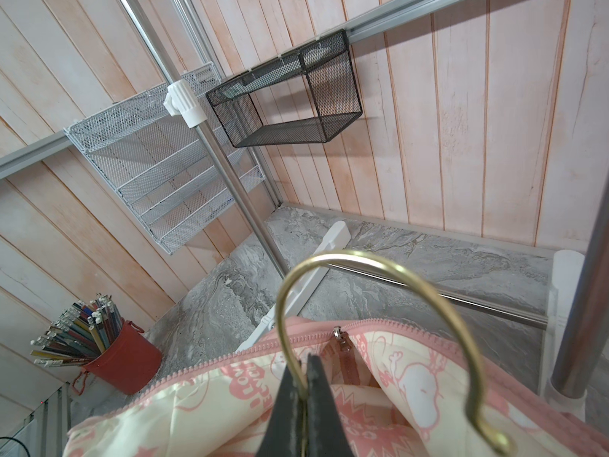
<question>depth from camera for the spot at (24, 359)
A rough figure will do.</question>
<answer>Around 57 centimeters</answer>
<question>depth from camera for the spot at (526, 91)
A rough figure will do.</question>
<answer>Around 34 centimeters</answer>
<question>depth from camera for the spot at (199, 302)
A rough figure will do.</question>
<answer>Around 66 centimeters</answer>
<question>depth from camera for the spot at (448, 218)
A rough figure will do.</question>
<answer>Around 52 centimeters</answer>
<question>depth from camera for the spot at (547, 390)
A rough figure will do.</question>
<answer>Around 26 centimeters</answer>
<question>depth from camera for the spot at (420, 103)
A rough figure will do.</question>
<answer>Around 43 centimeters</answer>
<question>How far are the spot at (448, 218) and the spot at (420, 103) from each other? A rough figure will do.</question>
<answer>Around 22 centimeters</answer>
